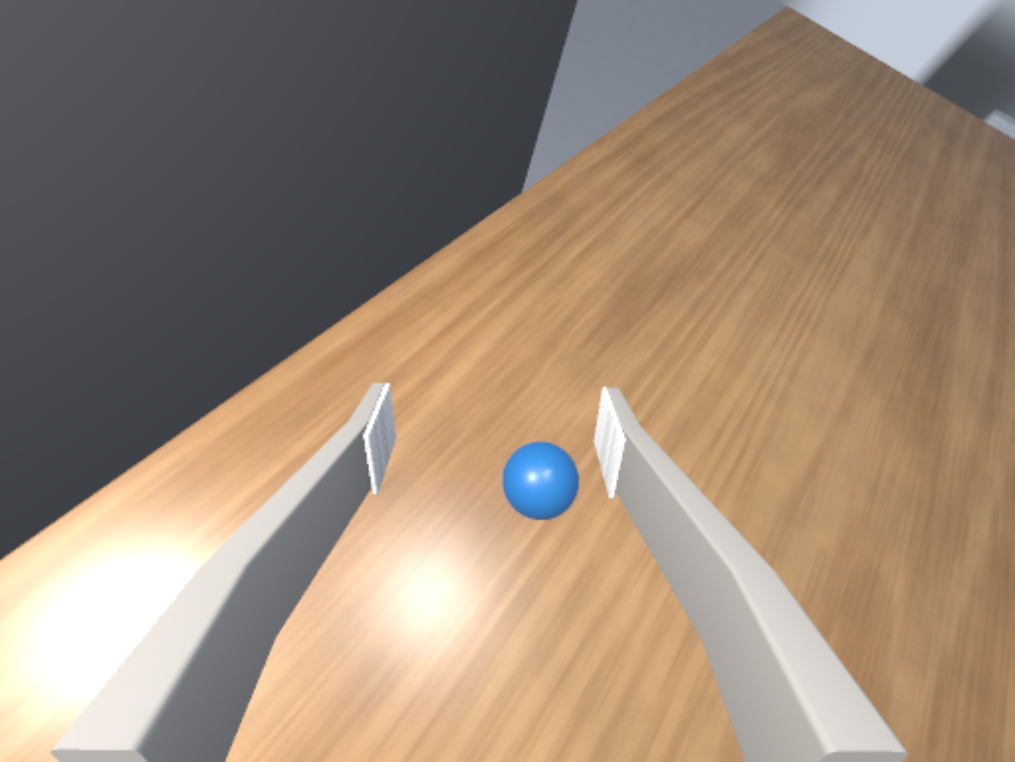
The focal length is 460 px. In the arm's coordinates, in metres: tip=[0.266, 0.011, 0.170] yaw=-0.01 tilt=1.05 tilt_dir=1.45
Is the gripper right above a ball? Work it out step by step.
Ball: at (540, 481)
Going straight down, the gripper lands at: (462, 484)
Error right in the image ≈ 0.032 m
Error up in the image ≈ -0.007 m
Image right, in the arm's axes = (cos(yaw), sin(yaw)) = (cos(-0.01), sin(-0.01)) = (1.000, -0.010)
Image up, in the arm's axes = (-sin(yaw), cos(yaw)) = (0.010, 1.000)
Move = error right · image right + error up · image up = 0.032 · (1.000, -0.010) + (-0.007) · (0.010, 1.000) = (0.032, -0.007) m
New position = tip + move = (0.266, 0.011) + (0.032, -0.007) = (0.298, 0.004) m
Length of the move = √(0.032² + (-0.007)²) = 0.033 m
Lined up (within 0.02 m)? 0.033 ≥ 0.02, so no
